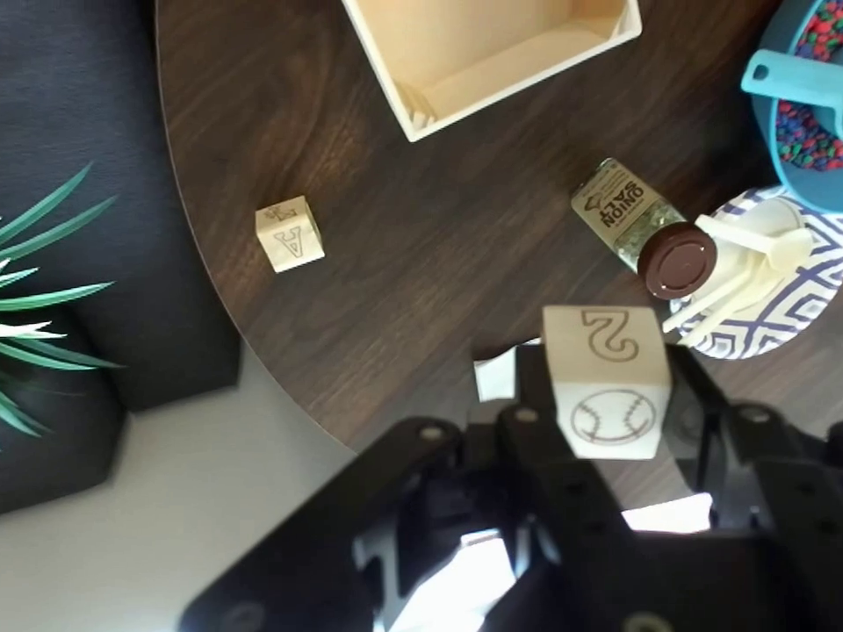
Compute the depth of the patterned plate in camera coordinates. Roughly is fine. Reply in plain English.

Relative to the camera, the patterned plate sits at a depth of 20 inches.

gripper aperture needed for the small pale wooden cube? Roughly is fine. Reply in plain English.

The small pale wooden cube is approximately 1 inch in width.

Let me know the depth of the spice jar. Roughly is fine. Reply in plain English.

The distance between the lens and the spice jar is 15 inches.

